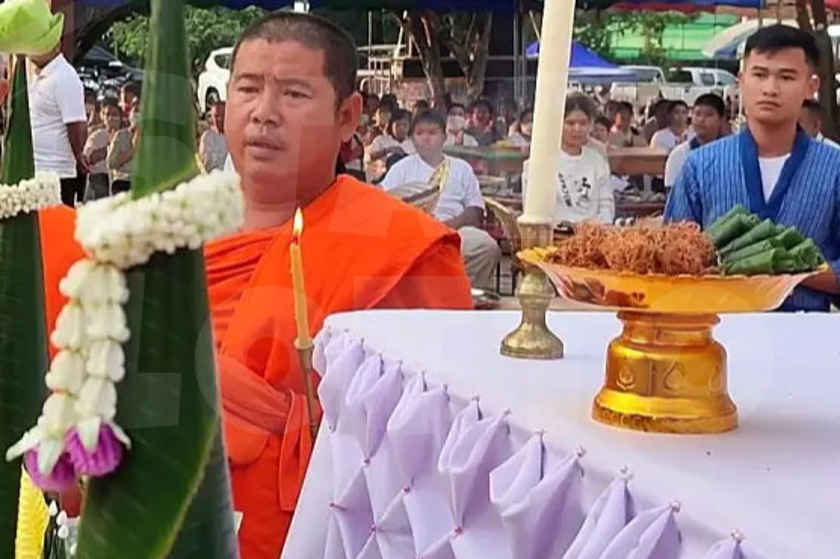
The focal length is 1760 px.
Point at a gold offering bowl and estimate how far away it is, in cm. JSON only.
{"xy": [665, 343], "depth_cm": 145.8}
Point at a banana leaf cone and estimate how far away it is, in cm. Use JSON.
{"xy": [3, 393], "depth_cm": 121.3}
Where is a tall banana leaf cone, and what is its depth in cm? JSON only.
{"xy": [165, 387], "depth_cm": 91.7}
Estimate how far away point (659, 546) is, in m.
1.264
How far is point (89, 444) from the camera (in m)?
0.908
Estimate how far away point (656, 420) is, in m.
1.451
